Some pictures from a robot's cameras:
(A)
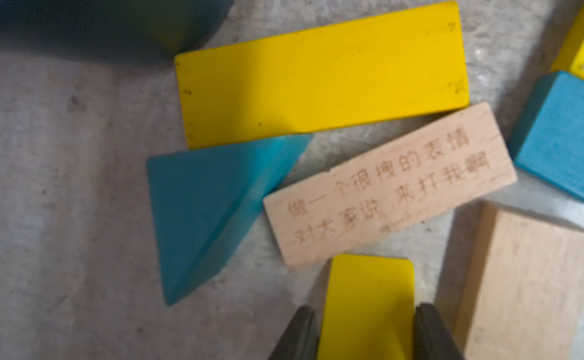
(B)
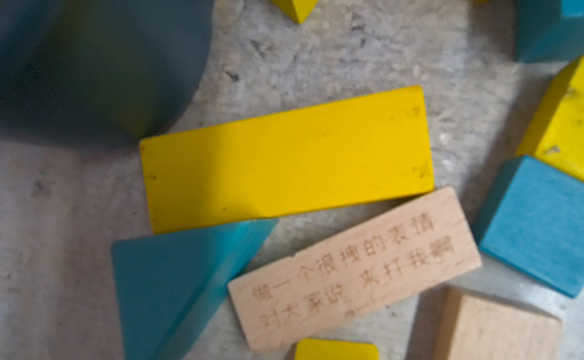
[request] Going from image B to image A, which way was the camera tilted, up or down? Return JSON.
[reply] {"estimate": "down"}
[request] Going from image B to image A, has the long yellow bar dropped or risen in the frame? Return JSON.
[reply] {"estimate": "risen"}
